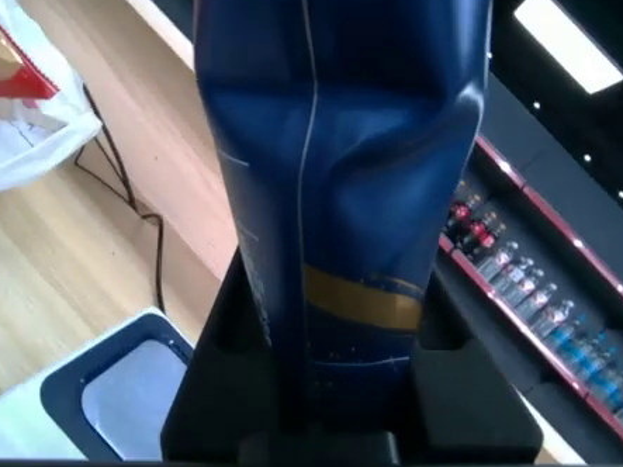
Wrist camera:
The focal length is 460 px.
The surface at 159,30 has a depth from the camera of 0.457 meters.
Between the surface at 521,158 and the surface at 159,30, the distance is 1.994 meters.
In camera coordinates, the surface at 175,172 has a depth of 0.550 meters.
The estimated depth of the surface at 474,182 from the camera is 2.074 meters.
